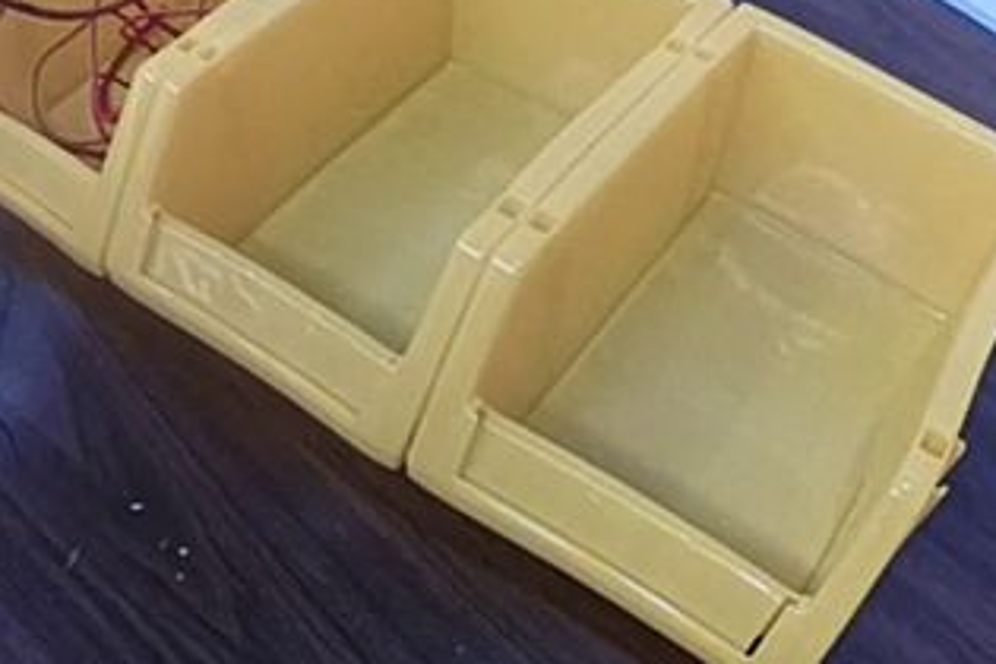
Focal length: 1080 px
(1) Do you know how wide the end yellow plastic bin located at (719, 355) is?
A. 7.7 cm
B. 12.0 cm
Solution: B. 12.0 cm
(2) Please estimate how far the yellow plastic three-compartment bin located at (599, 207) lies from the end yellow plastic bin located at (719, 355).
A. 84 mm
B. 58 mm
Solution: A. 84 mm
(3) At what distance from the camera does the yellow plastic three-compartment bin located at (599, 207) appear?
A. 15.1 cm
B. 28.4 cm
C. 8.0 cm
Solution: B. 28.4 cm
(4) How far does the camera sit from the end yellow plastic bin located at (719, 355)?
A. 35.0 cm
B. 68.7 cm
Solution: A. 35.0 cm
